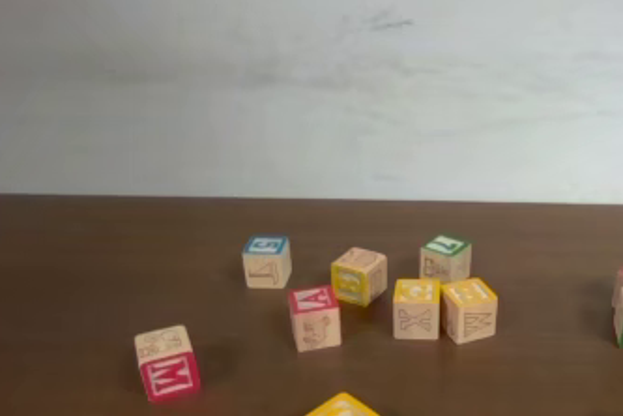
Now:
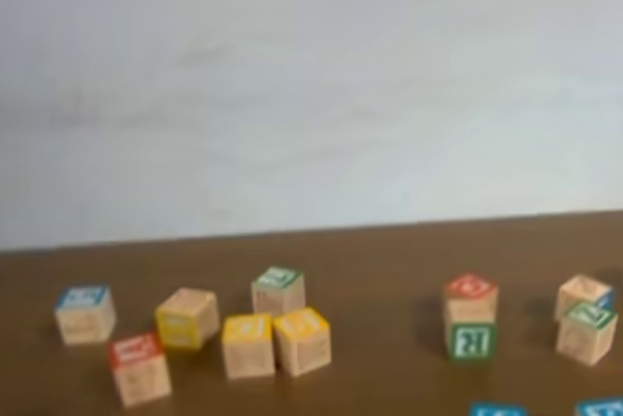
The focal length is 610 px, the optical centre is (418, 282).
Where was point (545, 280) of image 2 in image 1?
out of view
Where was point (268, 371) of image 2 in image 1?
[432, 336]
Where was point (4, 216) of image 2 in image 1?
[201, 166]
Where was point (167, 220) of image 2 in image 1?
[341, 181]
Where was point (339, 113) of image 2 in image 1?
[520, 85]
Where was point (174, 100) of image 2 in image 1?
[362, 64]
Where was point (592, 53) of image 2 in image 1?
out of view
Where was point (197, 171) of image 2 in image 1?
[374, 135]
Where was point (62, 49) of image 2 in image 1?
[267, 12]
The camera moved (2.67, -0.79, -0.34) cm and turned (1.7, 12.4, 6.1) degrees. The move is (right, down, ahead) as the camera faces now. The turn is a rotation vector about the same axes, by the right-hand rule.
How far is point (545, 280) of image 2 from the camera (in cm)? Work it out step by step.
Match in image 1: out of view, so can't triangulate
Estimated depth: about 54.8 cm
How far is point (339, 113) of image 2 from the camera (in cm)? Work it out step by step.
Match in image 1: (520, 85)
Lens distortion: small
Corrected for the turn = (520, 85) rotated by (-1.7, -12.4, -6.1) degrees = (367, 104)
Shift in x = 367 - 339 = 28 px
Pixels from centre = 367 - 418 = -51 px
Depth = (focal length * move right - pixels from centre * move ahead) / shift = (610 * 2.67 - (-51) * (-0.34)) / 28 = (1628.7 - 17.34) / 28 = 1611.36 / 28 = 57.5 cm
